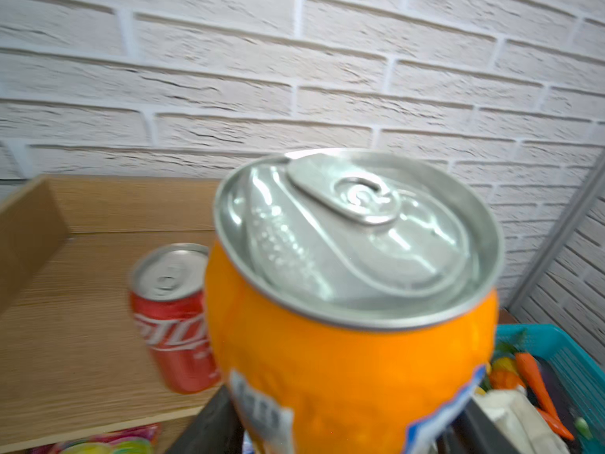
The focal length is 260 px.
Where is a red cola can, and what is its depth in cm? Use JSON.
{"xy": [174, 321], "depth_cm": 17.4}
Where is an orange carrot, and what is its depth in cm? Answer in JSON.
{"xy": [534, 378], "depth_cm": 57.8}
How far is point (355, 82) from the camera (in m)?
0.376
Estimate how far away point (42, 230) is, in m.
0.318
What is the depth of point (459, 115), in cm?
45.6
